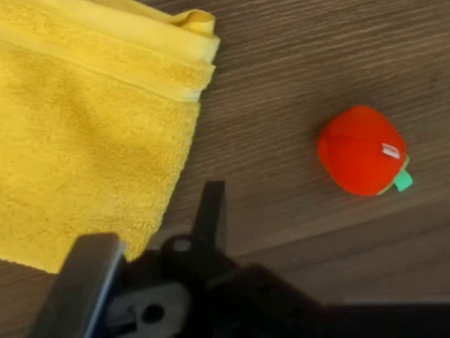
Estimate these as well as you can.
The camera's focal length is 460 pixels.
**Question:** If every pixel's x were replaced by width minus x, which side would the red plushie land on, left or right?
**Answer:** left

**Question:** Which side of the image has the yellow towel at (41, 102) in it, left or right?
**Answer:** left

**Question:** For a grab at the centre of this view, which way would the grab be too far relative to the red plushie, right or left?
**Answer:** left

